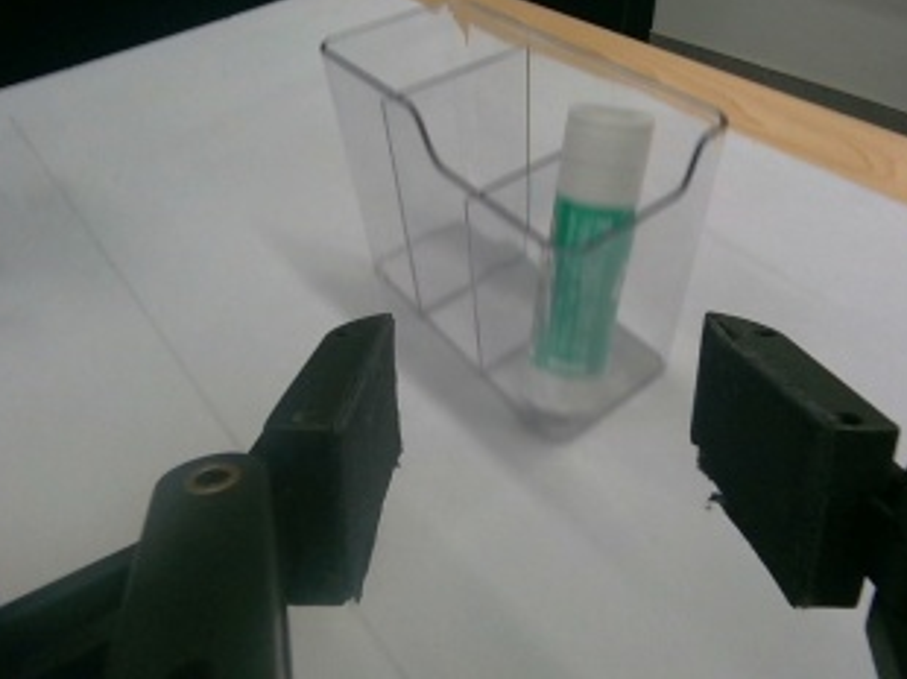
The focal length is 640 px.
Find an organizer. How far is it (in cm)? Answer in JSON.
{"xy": [457, 86], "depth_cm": 21.0}
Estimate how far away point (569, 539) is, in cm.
19.5
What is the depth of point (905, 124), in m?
1.427
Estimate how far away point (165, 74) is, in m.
0.437
